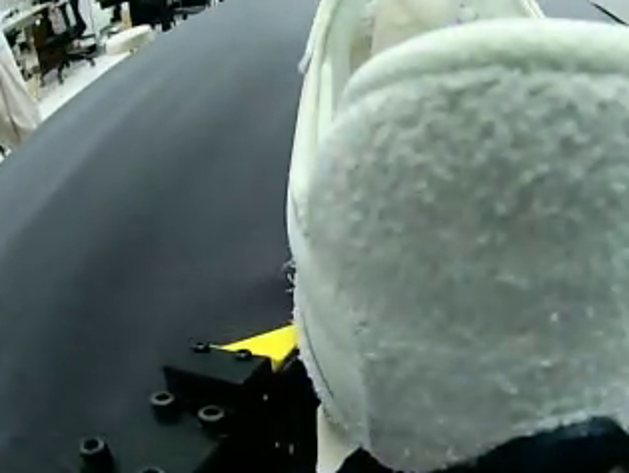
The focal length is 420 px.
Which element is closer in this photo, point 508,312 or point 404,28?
point 508,312

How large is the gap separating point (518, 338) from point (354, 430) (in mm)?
38

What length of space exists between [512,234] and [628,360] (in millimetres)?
29

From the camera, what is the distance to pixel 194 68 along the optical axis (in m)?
0.388

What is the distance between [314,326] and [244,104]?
0.257 metres

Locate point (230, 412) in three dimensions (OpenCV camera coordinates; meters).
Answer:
(-0.018, 0.033, 0.075)

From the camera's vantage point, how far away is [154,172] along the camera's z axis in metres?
0.247

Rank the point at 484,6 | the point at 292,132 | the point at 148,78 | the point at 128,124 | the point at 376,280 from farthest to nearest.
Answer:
the point at 148,78 → the point at 128,124 → the point at 292,132 → the point at 484,6 → the point at 376,280

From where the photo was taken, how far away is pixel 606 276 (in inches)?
1.72

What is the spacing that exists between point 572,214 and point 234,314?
13.6cm

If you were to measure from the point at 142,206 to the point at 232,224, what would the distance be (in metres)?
0.064

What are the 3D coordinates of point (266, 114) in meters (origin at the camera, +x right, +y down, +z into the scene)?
(-0.036, -0.081, 0.282)

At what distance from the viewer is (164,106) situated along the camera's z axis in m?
0.325

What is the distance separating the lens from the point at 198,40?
480 millimetres

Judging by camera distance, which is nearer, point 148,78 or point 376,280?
point 376,280

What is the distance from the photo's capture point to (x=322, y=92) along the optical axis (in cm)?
10.6

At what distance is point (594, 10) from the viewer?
0.459 m

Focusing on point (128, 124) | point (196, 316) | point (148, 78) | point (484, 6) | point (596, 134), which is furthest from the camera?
point (148, 78)

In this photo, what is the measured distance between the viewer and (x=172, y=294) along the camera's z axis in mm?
172

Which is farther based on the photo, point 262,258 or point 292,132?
point 292,132

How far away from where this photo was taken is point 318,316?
0.071 m

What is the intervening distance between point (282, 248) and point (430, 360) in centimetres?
12.9

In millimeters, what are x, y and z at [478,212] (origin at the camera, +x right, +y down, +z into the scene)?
(19, -3, 47)
